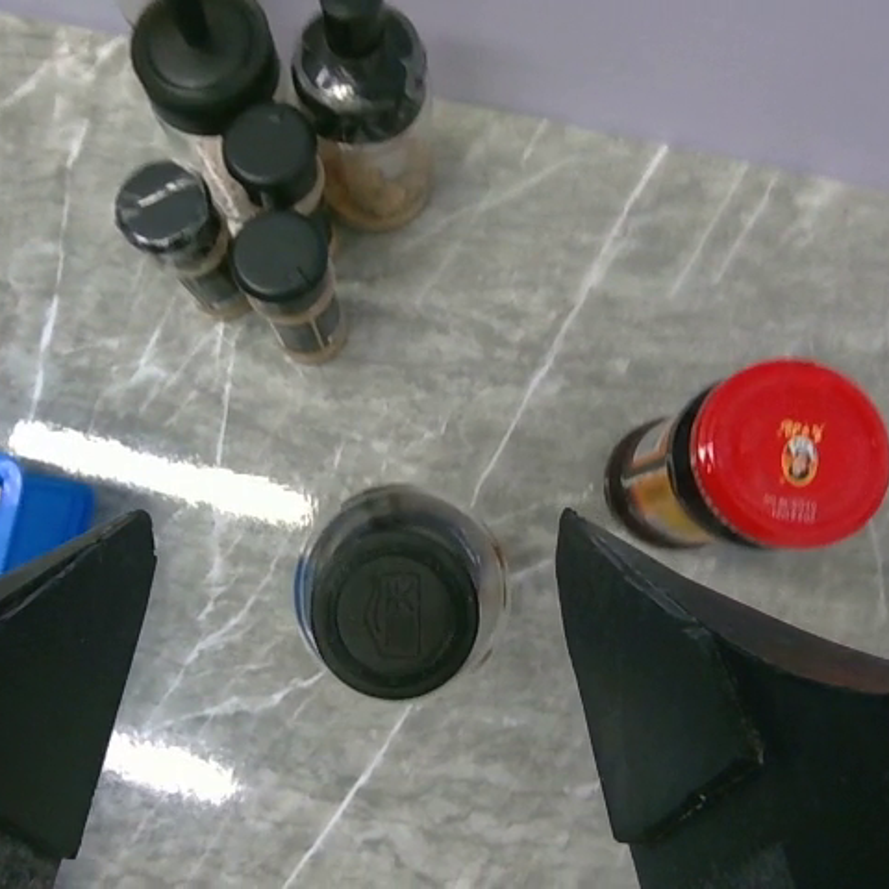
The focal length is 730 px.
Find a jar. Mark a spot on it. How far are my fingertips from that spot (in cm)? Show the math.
Where the fingertips would meet: at (348, 531), depth ≈ 14.9 cm
Jar: at (775, 458), depth ≈ 24.6 cm
Ahead = object depth − fingertip depth = 24.6 − 14.9 = 9.7 cm
Right of the fingertips ≈ 14.1 cm
Down from the fingertips ≈ -1.2 cm
Straight-line distance = √(ahead² + right² + down²) = √(9.7² + 14.1² + (-1.2)²) = 17.2 cm
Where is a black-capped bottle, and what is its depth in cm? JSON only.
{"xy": [165, 213], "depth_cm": 30.2}
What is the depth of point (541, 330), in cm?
39.6
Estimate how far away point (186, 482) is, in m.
0.39
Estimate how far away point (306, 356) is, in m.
0.39
